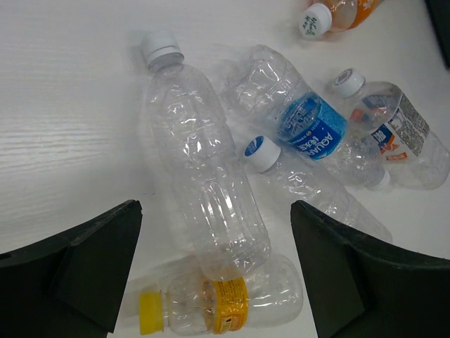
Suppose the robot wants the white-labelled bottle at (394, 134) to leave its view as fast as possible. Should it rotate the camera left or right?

left

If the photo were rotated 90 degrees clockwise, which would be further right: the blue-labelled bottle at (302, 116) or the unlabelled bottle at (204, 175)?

the blue-labelled bottle

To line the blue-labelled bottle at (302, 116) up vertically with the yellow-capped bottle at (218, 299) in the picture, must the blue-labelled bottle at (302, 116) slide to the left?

yes

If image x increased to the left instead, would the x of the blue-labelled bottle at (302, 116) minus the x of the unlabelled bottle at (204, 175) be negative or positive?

negative

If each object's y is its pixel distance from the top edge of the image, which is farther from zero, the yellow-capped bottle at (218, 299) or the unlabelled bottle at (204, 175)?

the yellow-capped bottle

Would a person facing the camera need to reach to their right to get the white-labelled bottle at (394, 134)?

no

